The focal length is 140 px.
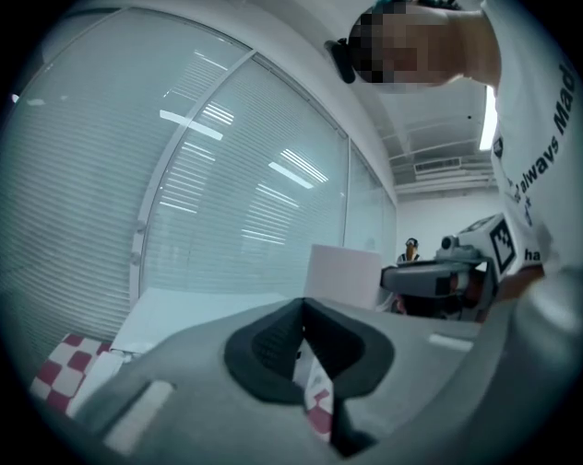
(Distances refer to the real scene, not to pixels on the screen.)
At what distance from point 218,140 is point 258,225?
1.553ft

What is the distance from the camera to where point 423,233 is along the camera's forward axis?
241.9cm

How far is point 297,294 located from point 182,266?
683 mm

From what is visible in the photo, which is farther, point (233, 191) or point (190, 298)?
point (233, 191)

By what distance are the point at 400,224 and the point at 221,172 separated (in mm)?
3691

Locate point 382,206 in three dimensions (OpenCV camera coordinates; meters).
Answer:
(1.511, -0.429, 2.050)

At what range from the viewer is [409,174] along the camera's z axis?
8.597ft

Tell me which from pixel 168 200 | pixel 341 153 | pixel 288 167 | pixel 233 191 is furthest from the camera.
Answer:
pixel 341 153

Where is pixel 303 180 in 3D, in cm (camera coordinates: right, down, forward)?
(7.8, -35.1, 90.6)

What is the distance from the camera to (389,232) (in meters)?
2.348

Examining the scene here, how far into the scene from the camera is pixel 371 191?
1.729m

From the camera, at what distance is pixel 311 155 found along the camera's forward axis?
962mm

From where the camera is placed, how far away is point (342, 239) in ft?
4.019

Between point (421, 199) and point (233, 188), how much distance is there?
3947 mm

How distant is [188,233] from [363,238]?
1633 mm

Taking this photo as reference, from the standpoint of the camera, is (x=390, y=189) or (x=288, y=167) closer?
(x=288, y=167)

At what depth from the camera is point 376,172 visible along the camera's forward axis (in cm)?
189.7

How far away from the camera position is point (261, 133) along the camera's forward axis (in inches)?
27.62

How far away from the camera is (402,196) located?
2.901 meters

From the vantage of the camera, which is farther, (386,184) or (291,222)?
(386,184)

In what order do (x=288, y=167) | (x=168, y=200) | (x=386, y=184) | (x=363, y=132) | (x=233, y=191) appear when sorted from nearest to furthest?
(x=168, y=200)
(x=233, y=191)
(x=288, y=167)
(x=363, y=132)
(x=386, y=184)

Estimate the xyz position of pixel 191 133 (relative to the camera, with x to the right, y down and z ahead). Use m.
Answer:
(-0.452, -0.443, 0.468)

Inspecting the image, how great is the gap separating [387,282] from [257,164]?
2.513ft
